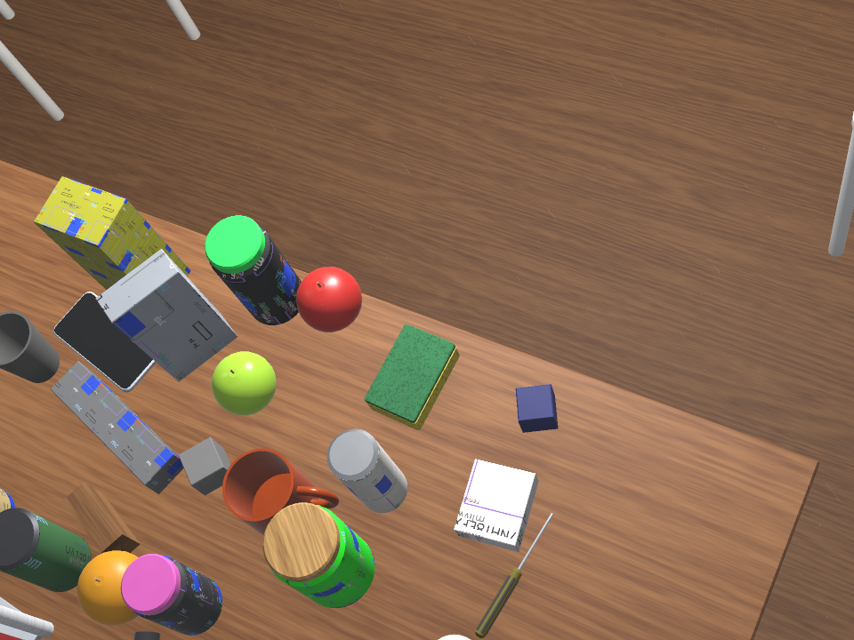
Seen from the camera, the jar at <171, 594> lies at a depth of 1.14 m.
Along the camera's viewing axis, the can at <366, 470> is 1.14 m out.
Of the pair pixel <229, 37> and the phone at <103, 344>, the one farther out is pixel <229, 37>.
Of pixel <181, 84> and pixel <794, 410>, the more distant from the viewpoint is pixel <181, 84>.
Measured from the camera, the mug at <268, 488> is 1.29 m away.
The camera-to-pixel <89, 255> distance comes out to 1.32 m.
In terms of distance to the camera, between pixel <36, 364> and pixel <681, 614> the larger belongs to pixel <36, 364>.
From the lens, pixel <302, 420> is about 1.32 m away.
